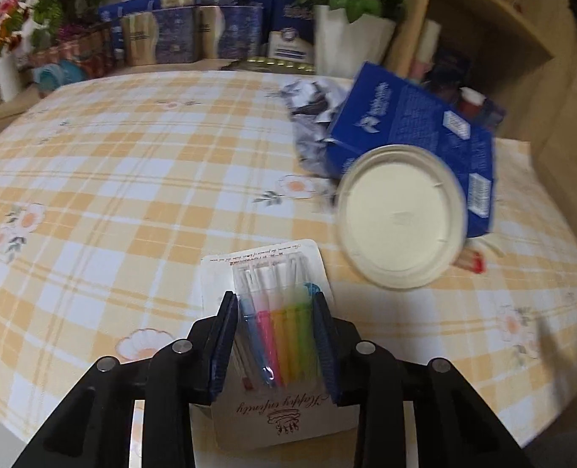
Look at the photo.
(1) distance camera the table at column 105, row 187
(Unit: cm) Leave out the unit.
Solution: 17.7
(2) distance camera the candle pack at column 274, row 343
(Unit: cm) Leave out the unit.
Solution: 11.0
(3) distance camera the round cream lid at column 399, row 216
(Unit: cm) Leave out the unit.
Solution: 16.4
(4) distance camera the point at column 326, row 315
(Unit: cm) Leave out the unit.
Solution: 10.1
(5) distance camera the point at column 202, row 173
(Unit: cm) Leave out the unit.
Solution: 20.3
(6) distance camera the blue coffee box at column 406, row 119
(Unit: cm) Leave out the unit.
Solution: 18.3
